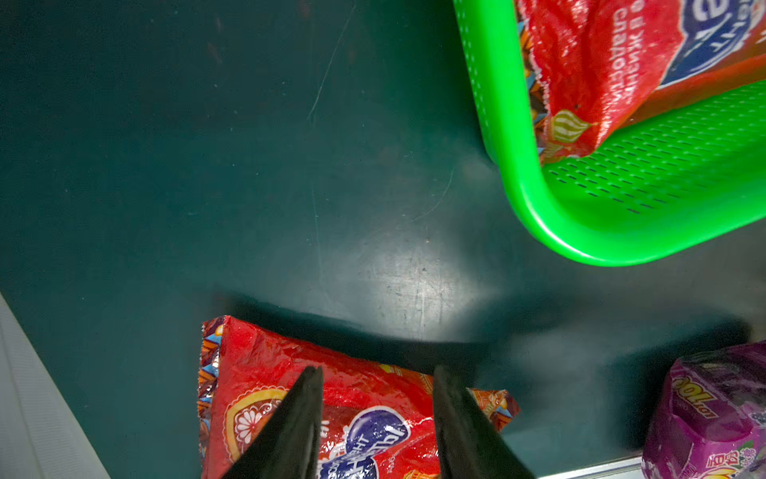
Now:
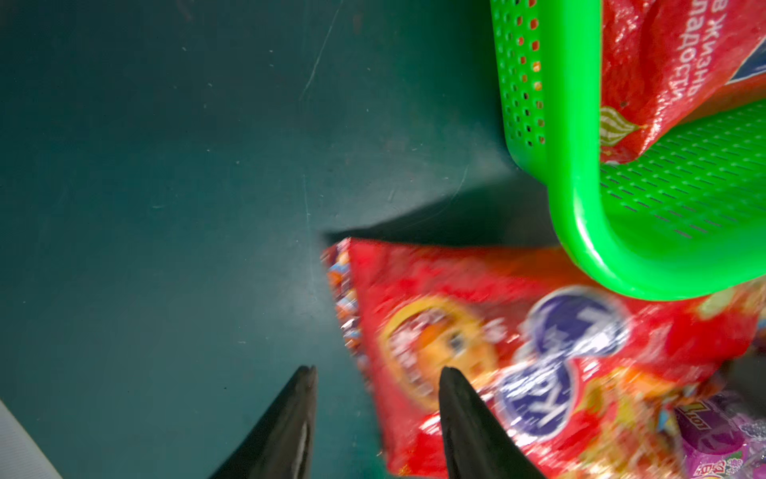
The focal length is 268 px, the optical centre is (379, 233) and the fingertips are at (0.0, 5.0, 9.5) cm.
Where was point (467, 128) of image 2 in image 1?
[450, 135]
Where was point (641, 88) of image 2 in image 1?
[588, 92]
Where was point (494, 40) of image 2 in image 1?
[463, 50]
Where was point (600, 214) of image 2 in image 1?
[544, 191]
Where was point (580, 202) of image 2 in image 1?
[524, 182]
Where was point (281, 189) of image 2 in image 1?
[292, 196]
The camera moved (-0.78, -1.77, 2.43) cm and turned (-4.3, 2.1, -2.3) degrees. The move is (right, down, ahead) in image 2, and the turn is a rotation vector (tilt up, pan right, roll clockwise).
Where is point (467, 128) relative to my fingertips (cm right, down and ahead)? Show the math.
Same point in image 1: (450, 135)
Lens distortion: small
Corrected for the turn = (450, 135) rotated by (4.3, -2.1, 2.3) degrees = (446, 115)
Shift in x = 446 − 467 = -21 px
Pixels from centre = 446 − 379 = 67 px
Depth = (focal length × move right − pixels from centre × move ahead) ÷ shift = (268 × (-0.78) − 67 × 2.43) ÷ (-21) = (-209.04 − 162.81) ÷ (-21) = -371.85 ÷ (-21) = 17.7 cm
Right of the camera ≈ 5.8 cm
Down from the camera ≈ -6.5 cm
From the fingertips = (right, down, depth) − fingertips = (5.8, -6.5, 17.7) − (0.0, 5.0, 9.5) = (5.8, -11.5, 8.2) cm
If I closed now, would that point be between the fingertips? no
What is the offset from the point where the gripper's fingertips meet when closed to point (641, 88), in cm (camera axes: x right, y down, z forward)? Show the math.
Same point in image 1: (588, 92)
Lens distortion: small
Corrected for the turn = (588, 92) rotated by (4.3, -2.1, 2.3) degrees = (587, 78)
Shift in x = 587 − 641 = -54 px
Pixels from centre = 587 − 379 = 208 px
Depth = (focal length × move right − pixels from centre × move ahead) ÷ shift = (268 × (-0.78) − 208 × 2.43) ÷ (-54) = (-209.04 − 505.44) ÷ (-54) = -714.48 ÷ (-54) = 13.2 cm
Right of the camera ≈ 13.0 cm
Down from the camera ≈ -6.7 cm
From the fingertips = (right, down, depth) − fingertips = (13.0, -6.7, 13.2) − (0.0, 5.0, 9.5) = (13.0, -11.7, 3.7) cm
If I closed now, would that point be between the fingertips? no
